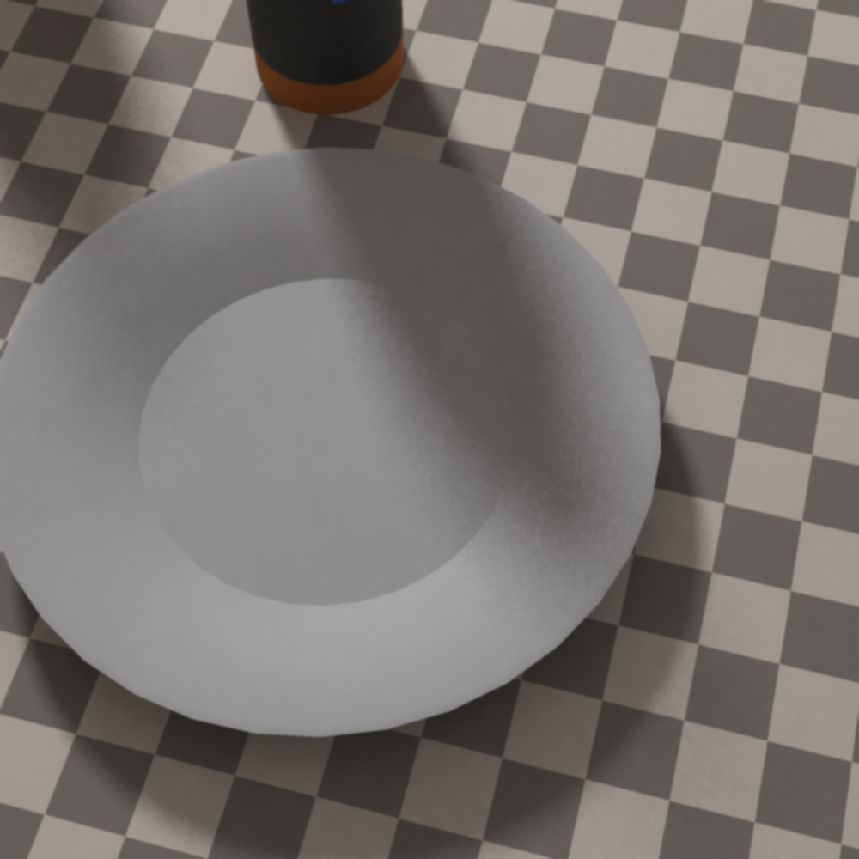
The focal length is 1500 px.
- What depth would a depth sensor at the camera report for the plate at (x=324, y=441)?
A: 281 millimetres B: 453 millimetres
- B
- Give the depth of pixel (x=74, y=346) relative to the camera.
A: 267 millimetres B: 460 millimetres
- B
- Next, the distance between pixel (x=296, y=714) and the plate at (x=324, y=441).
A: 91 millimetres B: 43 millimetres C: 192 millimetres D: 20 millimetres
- A
